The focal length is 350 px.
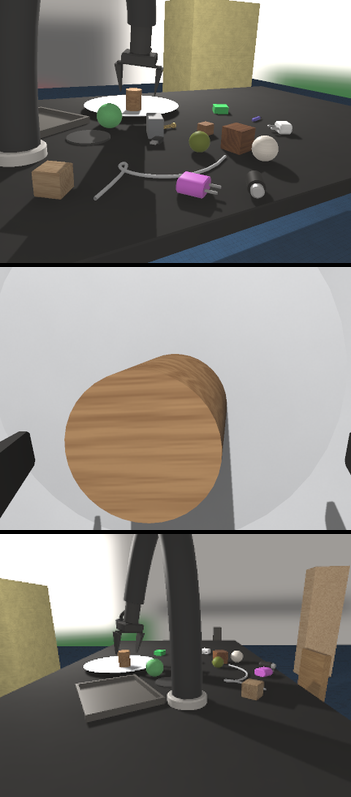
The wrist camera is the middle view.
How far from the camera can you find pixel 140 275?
14.2 cm

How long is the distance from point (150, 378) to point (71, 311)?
76 mm

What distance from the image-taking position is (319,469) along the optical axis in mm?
145

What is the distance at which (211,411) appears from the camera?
9.2 centimetres

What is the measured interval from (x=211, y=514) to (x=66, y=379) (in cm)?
8.7

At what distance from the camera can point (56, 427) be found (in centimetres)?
16.1

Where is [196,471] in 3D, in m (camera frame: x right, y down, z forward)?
(0.006, 0.020, 0.094)

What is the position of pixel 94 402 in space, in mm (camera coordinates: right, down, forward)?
(-21, 1, 95)

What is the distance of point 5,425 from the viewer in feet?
0.54

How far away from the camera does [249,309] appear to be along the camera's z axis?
0.14 metres

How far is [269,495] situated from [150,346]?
3.22 inches

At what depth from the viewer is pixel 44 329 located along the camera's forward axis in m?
0.15

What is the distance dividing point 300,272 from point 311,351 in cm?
3.1

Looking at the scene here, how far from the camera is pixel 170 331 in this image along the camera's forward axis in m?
0.14

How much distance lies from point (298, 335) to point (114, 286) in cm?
7.6

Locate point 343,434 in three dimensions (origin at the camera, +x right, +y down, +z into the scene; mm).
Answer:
(68, 15, 140)

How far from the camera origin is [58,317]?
15.1 cm
